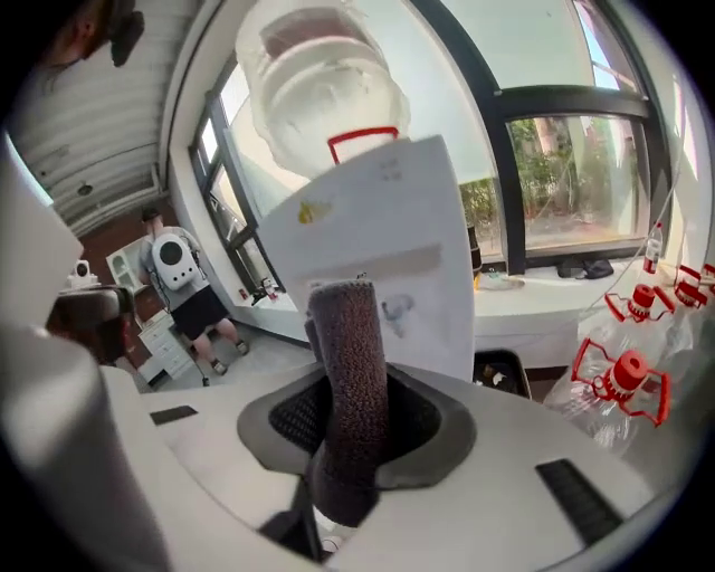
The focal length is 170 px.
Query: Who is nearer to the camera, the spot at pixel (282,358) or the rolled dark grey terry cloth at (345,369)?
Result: the rolled dark grey terry cloth at (345,369)
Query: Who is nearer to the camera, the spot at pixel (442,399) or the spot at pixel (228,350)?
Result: the spot at pixel (442,399)
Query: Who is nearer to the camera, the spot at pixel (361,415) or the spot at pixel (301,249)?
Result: the spot at pixel (361,415)
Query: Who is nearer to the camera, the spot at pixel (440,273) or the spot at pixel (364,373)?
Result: the spot at pixel (364,373)
